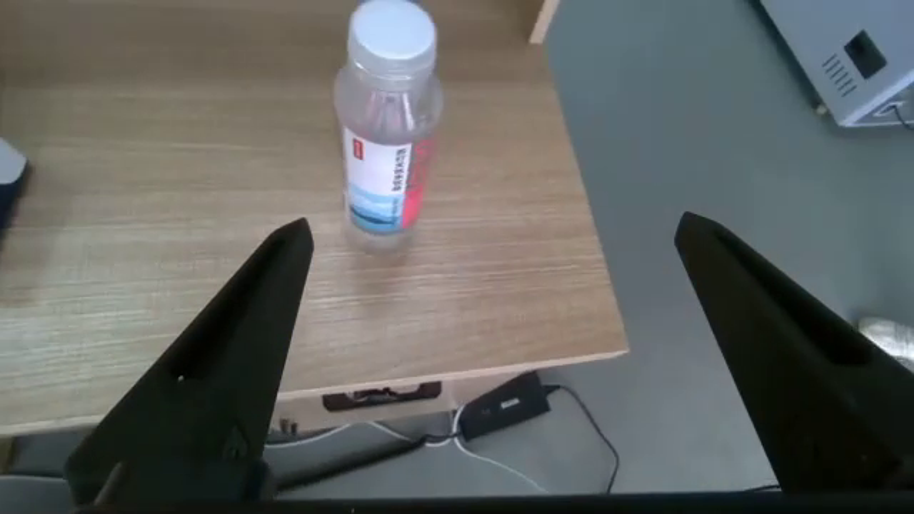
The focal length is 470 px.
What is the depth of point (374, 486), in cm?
95.1
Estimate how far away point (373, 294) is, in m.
0.36
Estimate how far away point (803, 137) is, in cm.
161.1
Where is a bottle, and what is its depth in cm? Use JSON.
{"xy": [389, 100], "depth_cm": 22.9}
